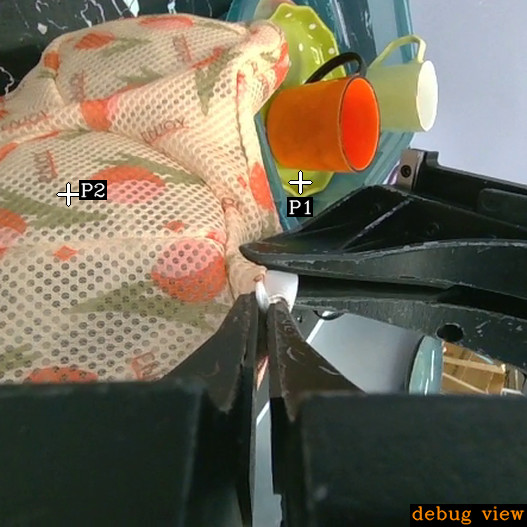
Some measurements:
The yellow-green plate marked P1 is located three hundred sixty-nine millimetres from the end effector's fingertips.
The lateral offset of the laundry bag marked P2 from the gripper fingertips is sixty-six millimetres to the left.
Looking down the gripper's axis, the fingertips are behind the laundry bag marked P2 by thirty millimetres.
